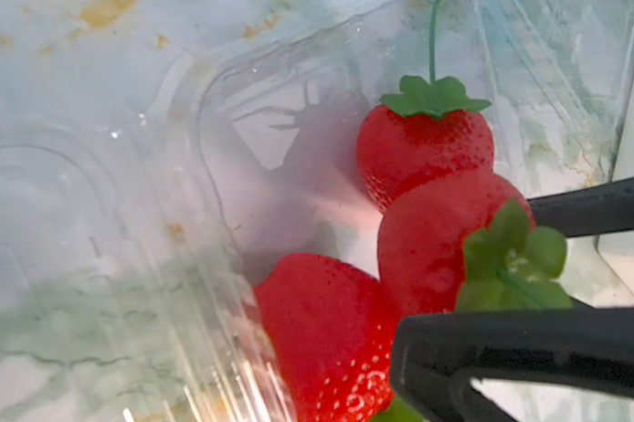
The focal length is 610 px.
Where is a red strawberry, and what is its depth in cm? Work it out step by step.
Position in the image: (449, 207)
Edges: (391, 297), (489, 170)
Apparent size = sqrt((489 - 391)^2 + (297 - 170)^2) = 160 px
Actual size ≈ 3.6 cm
Distance = focal length * actual size / apparent size = 610 * 3.6 / 160 = 13.7 cm
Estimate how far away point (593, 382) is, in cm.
10.3
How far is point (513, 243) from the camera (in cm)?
12.9
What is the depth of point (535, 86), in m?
0.261
